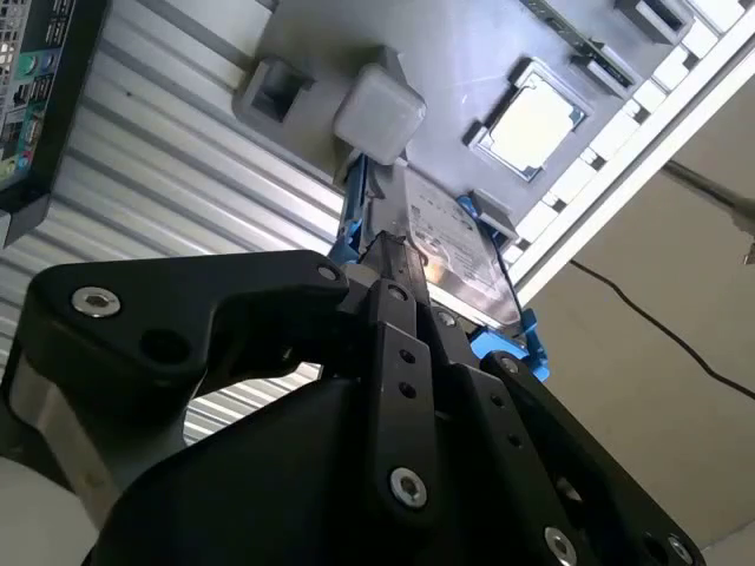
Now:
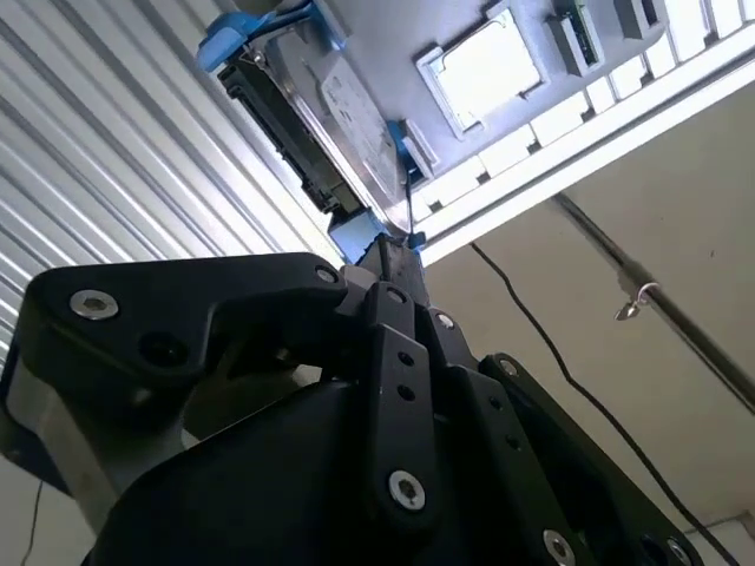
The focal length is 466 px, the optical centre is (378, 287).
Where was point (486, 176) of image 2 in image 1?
[562, 203]
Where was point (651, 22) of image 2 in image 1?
[676, 27]
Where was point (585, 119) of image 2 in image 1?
[641, 121]
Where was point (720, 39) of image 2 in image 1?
out of view
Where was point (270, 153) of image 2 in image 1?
hidden
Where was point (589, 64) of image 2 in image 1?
[626, 87]
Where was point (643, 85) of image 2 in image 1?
[690, 69]
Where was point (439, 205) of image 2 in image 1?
[526, 243]
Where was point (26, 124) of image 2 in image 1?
hidden
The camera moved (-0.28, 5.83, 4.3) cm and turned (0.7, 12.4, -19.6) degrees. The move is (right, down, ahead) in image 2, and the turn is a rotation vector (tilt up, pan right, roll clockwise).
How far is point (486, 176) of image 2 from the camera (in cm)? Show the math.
Match in image 1: (562, 203)
Lens distortion: small
Corrected for the turn = (562, 203) rotated by (-0.7, -12.4, 19.6) degrees = (470, 260)
Disparity in y = 260 - 176 = 84 px
Pixels from centre = 260 - 287 = -27 px
Depth = (focal length * move down - pixels from centre * move ahead) / disparity = (466 * 5.83 - (-27) * 4.3) / 84 = (2716.78 - (-116.1)) / 84 = 2832.88 / 84 = 33.7 cm
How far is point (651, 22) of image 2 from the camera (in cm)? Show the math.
Match in image 1: (676, 27)
Lens distortion: small
Corrected for the turn = (676, 27) rotated by (-0.7, -12.4, 19.6) degrees = (608, 149)
Disparity in y = 149 - 22 = 127 px
Pixels from centre = 149 - 287 = -138 px
Depth = (focal length * move down - pixels from centre * move ahead) / disparity = (466 * 5.83 - (-138) * 4.3) / 127 = (2716.78 - (-593.4)) / 127 = 3310.18 / 127 = 26.1 cm
